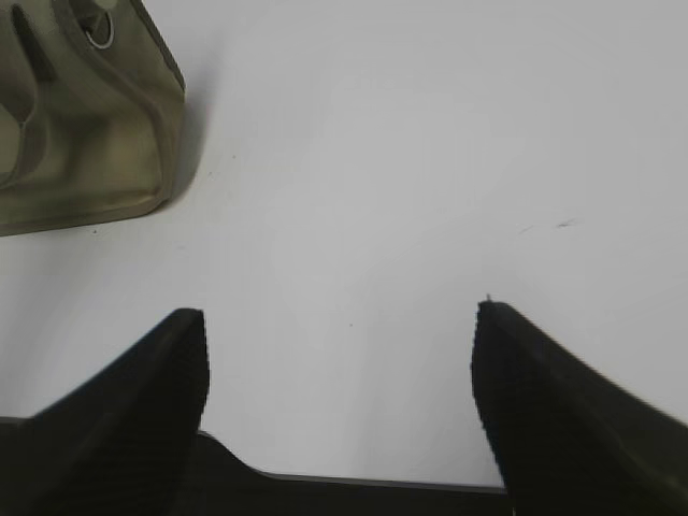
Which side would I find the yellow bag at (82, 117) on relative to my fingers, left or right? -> Left.
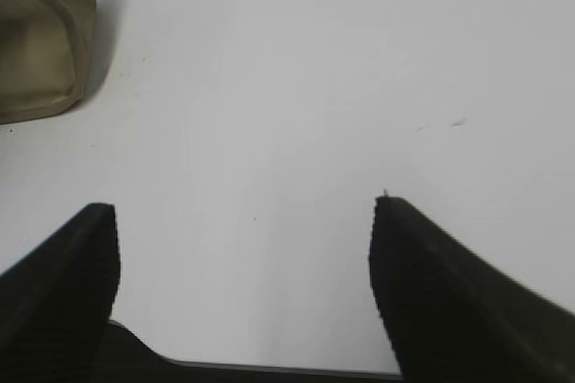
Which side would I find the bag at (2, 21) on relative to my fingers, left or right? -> Left.
